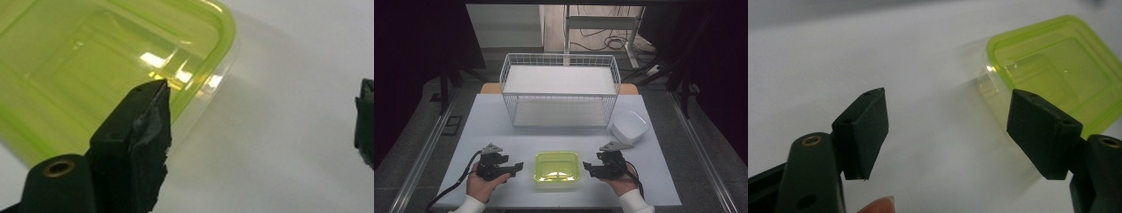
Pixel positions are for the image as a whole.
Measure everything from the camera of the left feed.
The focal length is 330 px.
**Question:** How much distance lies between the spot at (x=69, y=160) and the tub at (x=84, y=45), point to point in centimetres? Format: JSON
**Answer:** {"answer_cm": 17.9}

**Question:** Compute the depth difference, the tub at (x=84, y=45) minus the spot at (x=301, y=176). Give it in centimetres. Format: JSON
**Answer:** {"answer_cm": 7.5}

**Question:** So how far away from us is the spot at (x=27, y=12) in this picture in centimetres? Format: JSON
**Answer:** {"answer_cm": 26.8}

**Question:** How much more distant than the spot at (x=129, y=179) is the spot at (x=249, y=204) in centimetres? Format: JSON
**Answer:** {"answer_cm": 9.3}

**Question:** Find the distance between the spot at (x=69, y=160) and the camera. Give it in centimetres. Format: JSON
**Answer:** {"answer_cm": 7.5}

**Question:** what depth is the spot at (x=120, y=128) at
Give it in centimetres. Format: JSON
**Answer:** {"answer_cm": 7.7}

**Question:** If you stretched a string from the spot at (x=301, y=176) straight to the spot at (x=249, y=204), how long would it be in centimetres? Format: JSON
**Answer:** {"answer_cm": 3.1}

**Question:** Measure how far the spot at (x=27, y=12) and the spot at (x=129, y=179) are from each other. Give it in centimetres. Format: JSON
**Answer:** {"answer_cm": 24.0}

